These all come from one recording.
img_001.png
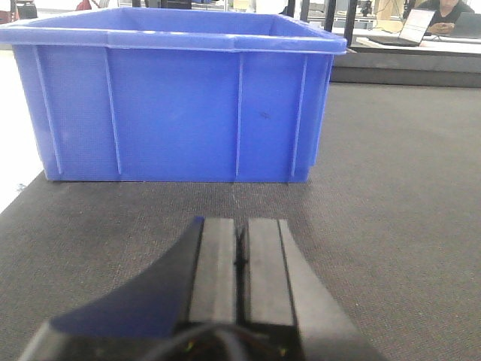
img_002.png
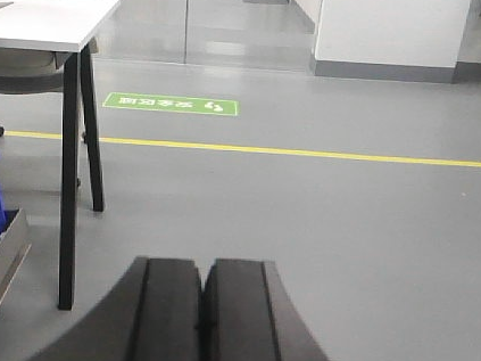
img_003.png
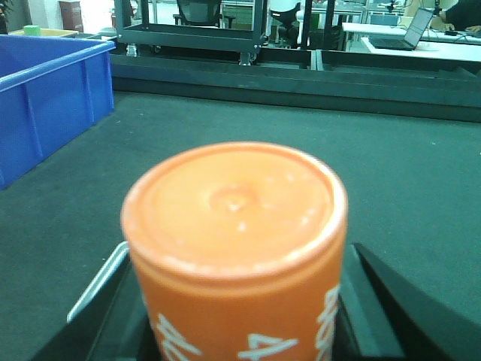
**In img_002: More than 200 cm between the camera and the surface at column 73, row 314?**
no

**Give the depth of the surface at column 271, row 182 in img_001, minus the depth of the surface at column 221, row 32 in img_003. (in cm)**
-144.6 cm

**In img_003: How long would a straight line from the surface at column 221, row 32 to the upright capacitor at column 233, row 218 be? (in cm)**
195.2 cm

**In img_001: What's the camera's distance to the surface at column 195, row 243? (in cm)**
9.8 cm

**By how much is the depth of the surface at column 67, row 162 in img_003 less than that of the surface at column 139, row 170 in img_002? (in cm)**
168.8 cm

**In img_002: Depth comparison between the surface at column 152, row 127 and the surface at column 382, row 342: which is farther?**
the surface at column 152, row 127

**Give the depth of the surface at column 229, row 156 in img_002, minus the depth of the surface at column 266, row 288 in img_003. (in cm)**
259.1 cm

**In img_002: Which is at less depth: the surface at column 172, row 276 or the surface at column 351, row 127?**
the surface at column 172, row 276

